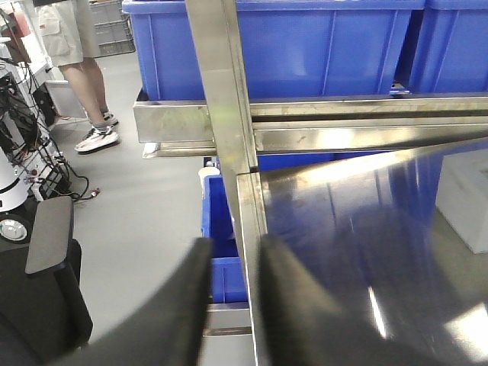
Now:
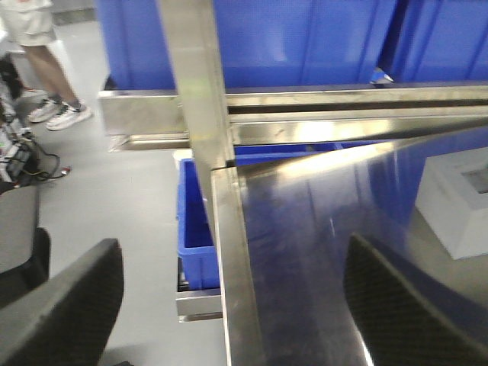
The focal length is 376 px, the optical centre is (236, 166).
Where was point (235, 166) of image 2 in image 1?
[259, 172]
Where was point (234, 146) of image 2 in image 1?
[257, 153]
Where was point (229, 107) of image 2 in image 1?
[253, 116]
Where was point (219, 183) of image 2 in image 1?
[244, 186]
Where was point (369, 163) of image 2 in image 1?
[389, 167]
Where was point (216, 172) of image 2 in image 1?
[241, 177]
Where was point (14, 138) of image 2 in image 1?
[48, 160]
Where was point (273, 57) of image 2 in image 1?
[294, 72]
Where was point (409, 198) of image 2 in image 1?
[428, 199]
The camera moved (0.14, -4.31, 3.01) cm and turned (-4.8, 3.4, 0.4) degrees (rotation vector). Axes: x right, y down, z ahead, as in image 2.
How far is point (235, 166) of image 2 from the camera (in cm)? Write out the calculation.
In image 1: (259, 172)
Lens distortion: small
Without the rotation = (259, 172) rotated by (4.8, -3.4, -0.4) degrees = (237, 140)
Shift in y = 140 - 166 = -26 px
Pixels from centre = 140 - 166 = -26 px
Depth = (focal length * move down - pixels from centre * move ahead) / shift = (376 * (-4.31) - (-26) * 3.01) / (-26) = (-1620.56 - (-78.26)) / (-26) = -1542.3 / (-26) = 59.3 cm
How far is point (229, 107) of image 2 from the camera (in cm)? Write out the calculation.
In image 1: (253, 116)
Lens distortion: small
Without the rotation = (253, 116) rotated by (4.8, -3.4, -0.4) degrees = (230, 84)
Shift in y = 84 - 107 = -23 px
Pixels from centre = 84 - 166 = -82 px
Depth = (focal length * move down - pixels from centre * move ahead) / shift = (376 * (-4.31) - (-82) * 3.01) / (-23) = (-1620.56 - (-246.82)) / (-23) = -1373.74 / (-23) = 59.7 cm
